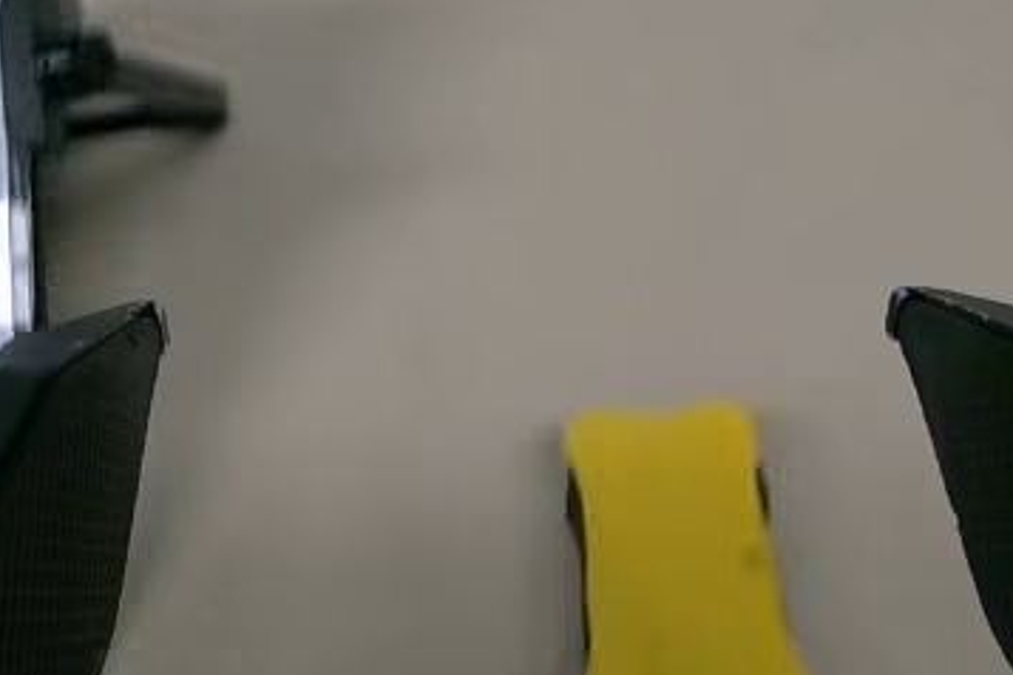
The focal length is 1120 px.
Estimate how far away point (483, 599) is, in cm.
21.2
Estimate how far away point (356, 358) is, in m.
0.252
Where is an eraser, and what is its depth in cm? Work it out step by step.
Position in the image: (690, 599)
Endpoints: (584, 616), (785, 604)
Size in pixels = √((785 − 584)² + (616 − 604)²) = 201 px
True size ≈ 3.4 cm
Depth = focal length × true size ÷ size in pixels = 1120 × 3.4 ÷ 201 = 18.9 cm
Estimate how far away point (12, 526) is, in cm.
6.8
